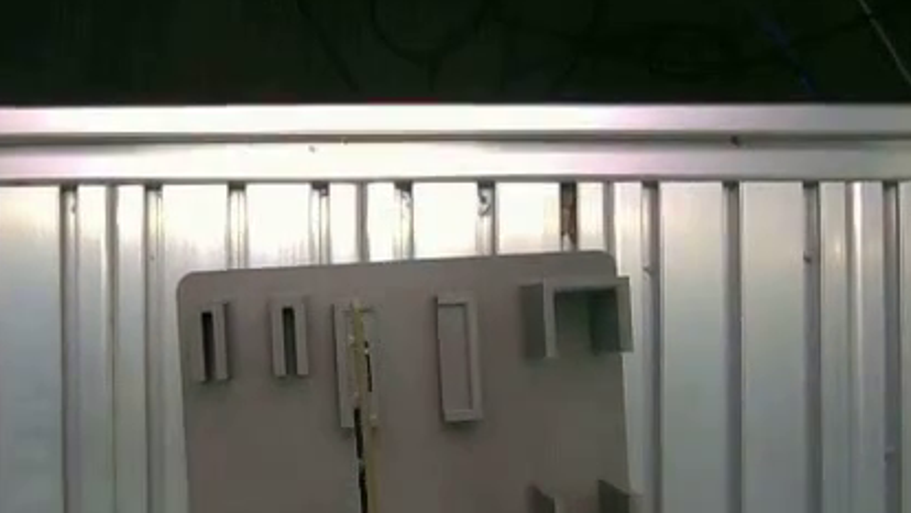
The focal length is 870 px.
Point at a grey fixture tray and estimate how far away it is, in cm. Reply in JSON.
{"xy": [511, 511], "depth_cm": 40.8}
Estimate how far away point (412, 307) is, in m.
0.407
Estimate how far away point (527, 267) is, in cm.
41.0
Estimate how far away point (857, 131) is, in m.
0.420
